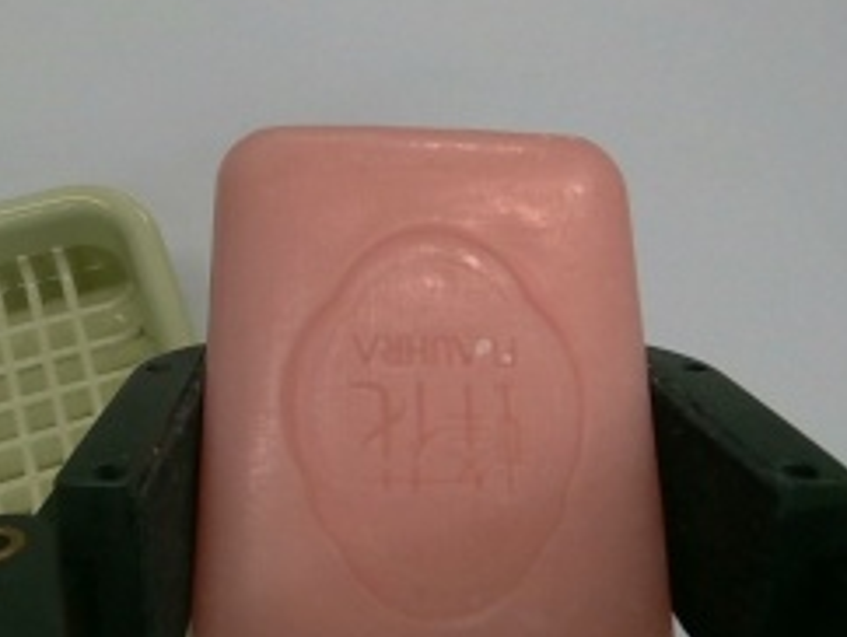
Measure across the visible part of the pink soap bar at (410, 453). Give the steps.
Actual size ≈ 4.4 cm
Edges: (204, 453), (652, 453)
Size in pixels = 652 − 204 = 448 px
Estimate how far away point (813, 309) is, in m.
0.23
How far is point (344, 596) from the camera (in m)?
0.07
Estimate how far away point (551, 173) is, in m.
0.08
